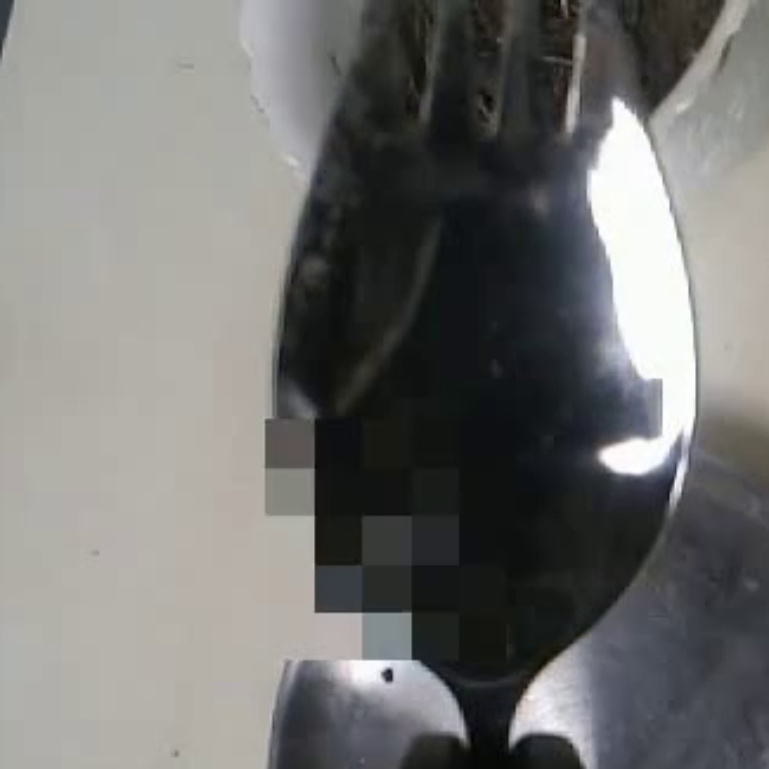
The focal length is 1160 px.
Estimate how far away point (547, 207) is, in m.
0.104
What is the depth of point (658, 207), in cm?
10.5
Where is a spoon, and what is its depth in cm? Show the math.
Position in the image: (490, 365)
Edge pixels: (486, 124), (486, 767)
Apparent span = 767 - 124 = 643 px
Actual span ≈ 5.8 cm
Depth = focal length × actual span / apparent span = 1160 × 5.8 / 643 = 10.5 cm
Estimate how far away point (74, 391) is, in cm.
41.9
